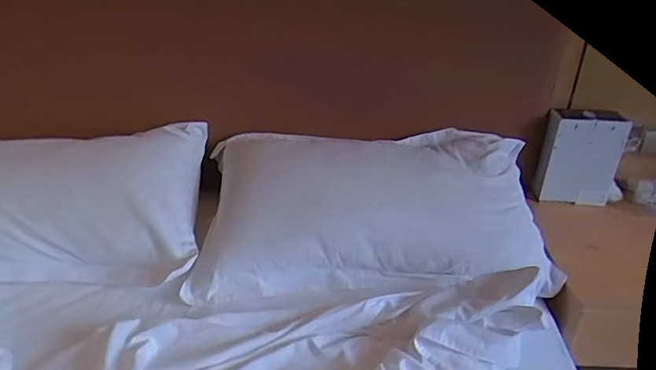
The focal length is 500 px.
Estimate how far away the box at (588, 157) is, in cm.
126.8
